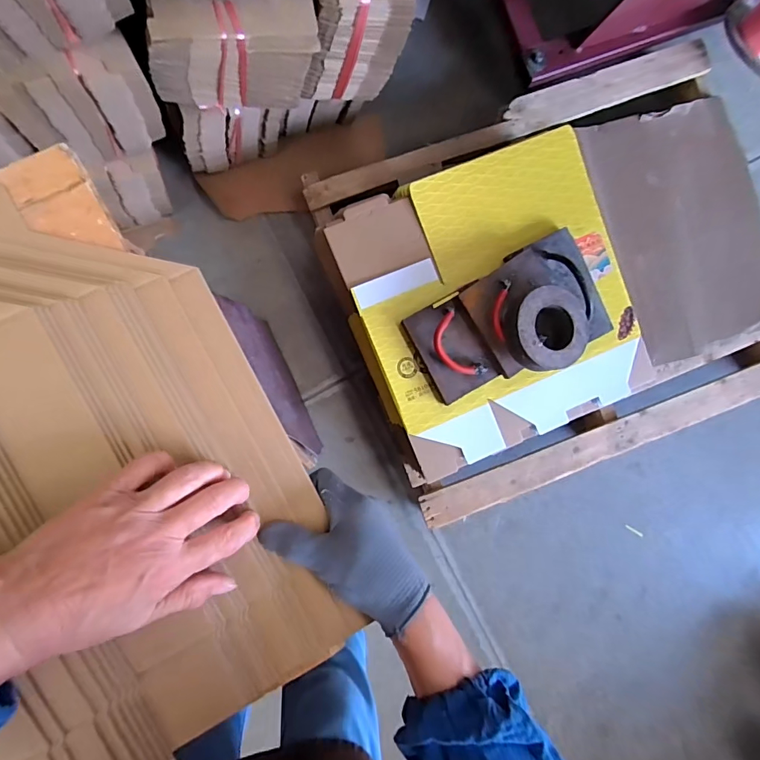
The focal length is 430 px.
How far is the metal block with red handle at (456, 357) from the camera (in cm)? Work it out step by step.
Endpoints: (426, 306), (474, 390)
Actual span ≈ 19.5 cm
Apparent span = sqrt((474 - 426)^2 + (390 - 306)^2) = 97 px
Distance from the camera = focal length * actual span / apparent span = 430 * 19.5 / 97 = 86.4 cm
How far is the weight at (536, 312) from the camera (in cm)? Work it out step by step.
Endpoints: (484, 341), (593, 281)
Actual span ≈ 24.8 cm
Apparent span = sqrt((593 - 484)^2 + (341 - 281)^2) = 124 px
Distance from the camera = focal length * actual span / apparent span = 430 * 24.8 / 124 = 86.0 cm
